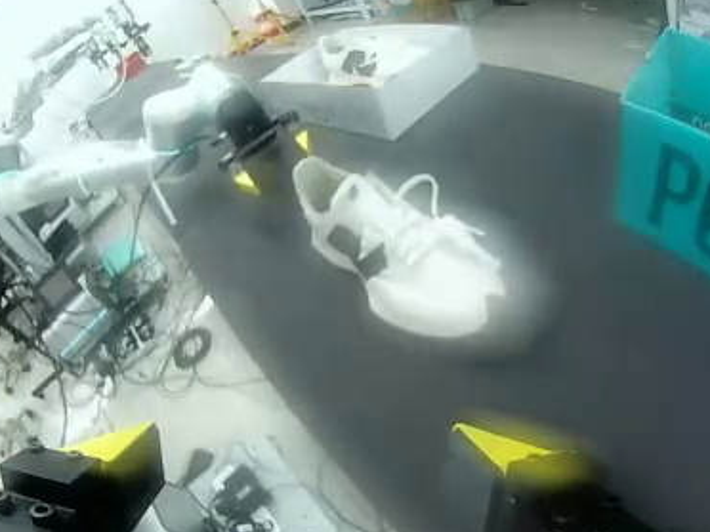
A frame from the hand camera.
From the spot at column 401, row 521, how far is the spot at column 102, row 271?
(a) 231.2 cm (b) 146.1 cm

(a) 231.2 cm

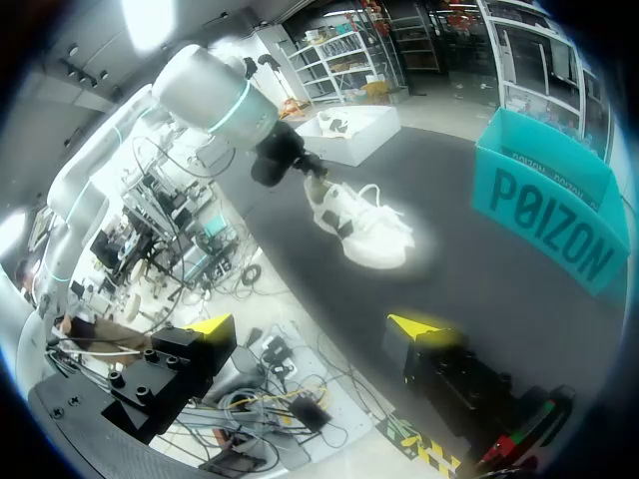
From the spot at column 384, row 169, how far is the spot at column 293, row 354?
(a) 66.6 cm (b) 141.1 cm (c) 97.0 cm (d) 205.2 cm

(c) 97.0 cm

